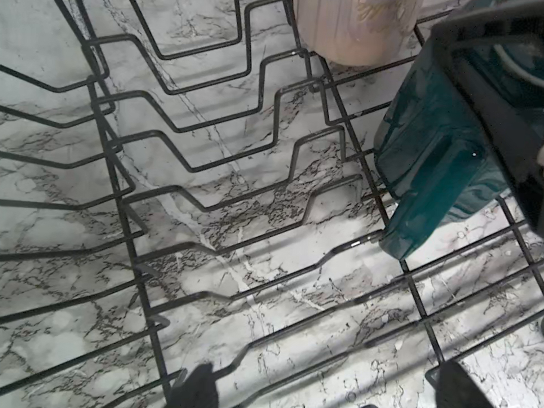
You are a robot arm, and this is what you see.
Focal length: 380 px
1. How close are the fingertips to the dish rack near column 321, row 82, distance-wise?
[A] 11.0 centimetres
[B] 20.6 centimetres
B
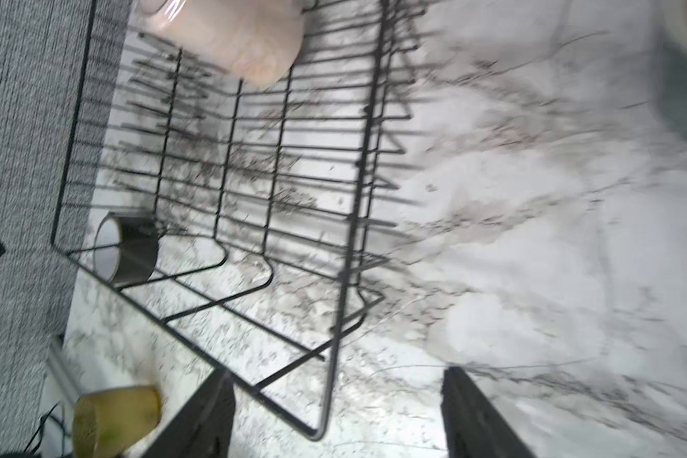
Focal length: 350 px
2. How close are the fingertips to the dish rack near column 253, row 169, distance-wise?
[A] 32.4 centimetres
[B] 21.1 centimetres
A
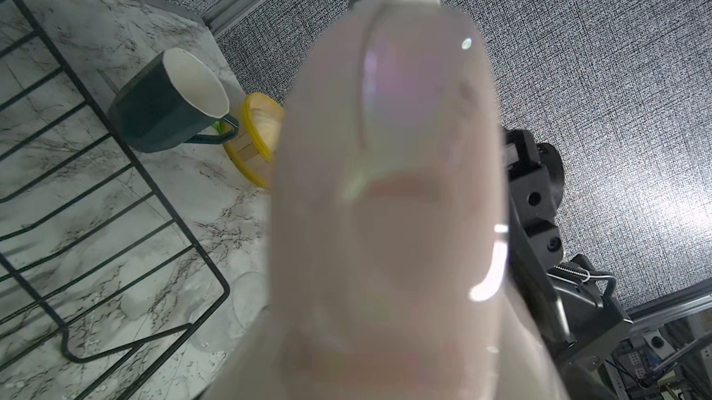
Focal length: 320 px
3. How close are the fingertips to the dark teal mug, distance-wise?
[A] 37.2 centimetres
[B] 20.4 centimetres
A
